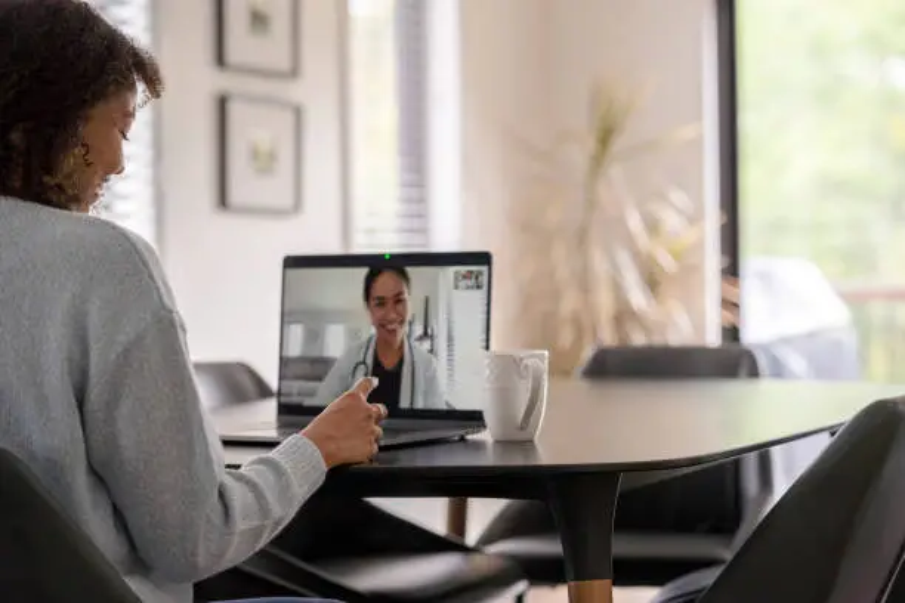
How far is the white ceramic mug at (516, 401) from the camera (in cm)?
186.4
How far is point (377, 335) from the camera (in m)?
1.934
